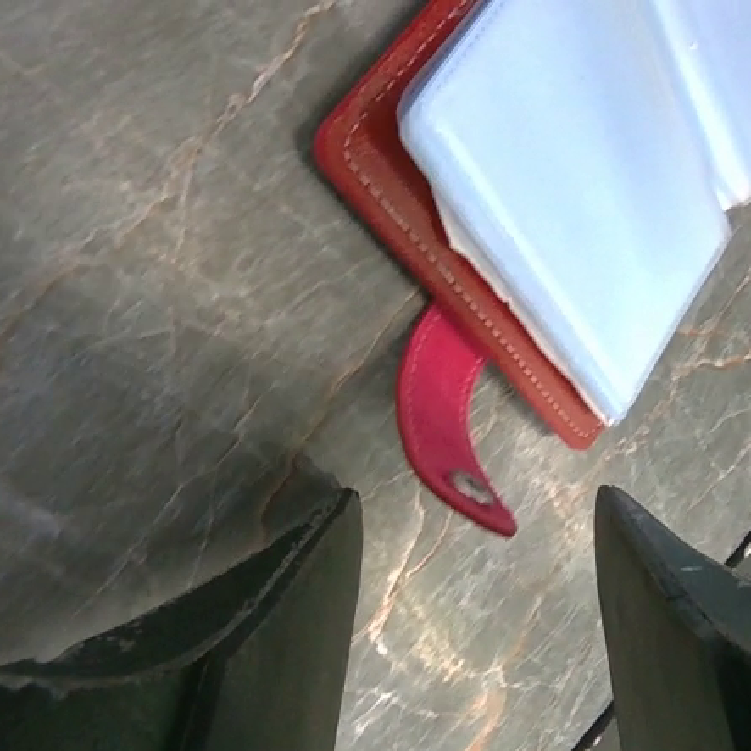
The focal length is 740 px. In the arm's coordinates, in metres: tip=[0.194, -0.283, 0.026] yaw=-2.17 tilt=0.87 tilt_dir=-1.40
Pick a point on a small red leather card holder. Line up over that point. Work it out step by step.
Small red leather card holder: pixel (470, 331)
Going straight down, the gripper lands at: (455, 490)
Error right in the picture ~ 0.009 m
Error up in the picture ~ 0.031 m
Picture right, in the arm's axes = (cos(yaw), sin(yaw)) = (cos(-2.17), sin(-2.17)) = (-0.564, -0.826)
Picture up, in the arm's axes = (-sin(yaw), cos(yaw)) = (0.826, -0.564)
Move = error right * picture right + error up * picture up = 0.009 * (-0.564, -0.826) + 0.031 * (0.826, -0.564) = (0.021, -0.025) m
Goal = tip + move = (0.194, -0.283) + (0.021, -0.025) = (0.215, -0.308) m
Distance to move = sqrt(0.021**2 + (-0.025)**2) = 0.033 m
Lined up before moving (within 0.02 m)? 0.033 >= 0.02, so no
